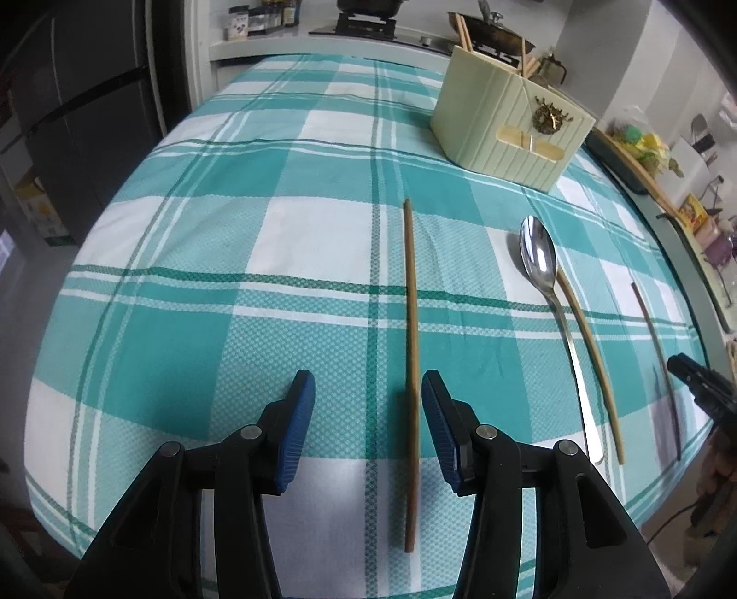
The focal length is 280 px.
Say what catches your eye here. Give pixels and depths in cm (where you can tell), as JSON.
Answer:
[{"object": "dark fridge", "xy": [69, 115]}, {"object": "steel spoon", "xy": [541, 267], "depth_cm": 19.0}, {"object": "cream utensil holder", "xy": [507, 125], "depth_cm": 21.2}, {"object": "brown chopstick", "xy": [410, 323], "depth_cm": 15.9}, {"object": "pale chopstick", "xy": [598, 359], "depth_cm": 16.4}]

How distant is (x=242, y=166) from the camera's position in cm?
21.4

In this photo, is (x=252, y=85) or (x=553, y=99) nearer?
(x=553, y=99)

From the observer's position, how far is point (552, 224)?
0.820ft

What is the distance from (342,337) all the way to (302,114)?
28.7cm

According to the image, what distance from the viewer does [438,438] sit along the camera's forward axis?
0.091 meters

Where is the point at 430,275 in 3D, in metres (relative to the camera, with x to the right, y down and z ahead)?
(0.042, -0.020, 0.181)

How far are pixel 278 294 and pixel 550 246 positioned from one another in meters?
0.208

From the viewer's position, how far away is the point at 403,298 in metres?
0.168

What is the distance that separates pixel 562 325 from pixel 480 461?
0.162m

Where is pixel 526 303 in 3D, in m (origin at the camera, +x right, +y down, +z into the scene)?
(0.117, -0.001, 0.185)

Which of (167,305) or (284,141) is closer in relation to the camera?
(167,305)

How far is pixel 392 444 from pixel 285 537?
2.73 inches

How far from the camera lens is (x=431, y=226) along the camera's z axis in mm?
207

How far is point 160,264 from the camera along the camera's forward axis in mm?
152

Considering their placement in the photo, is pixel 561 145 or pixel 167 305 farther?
pixel 561 145

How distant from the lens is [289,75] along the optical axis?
379 mm

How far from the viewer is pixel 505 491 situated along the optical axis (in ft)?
0.175
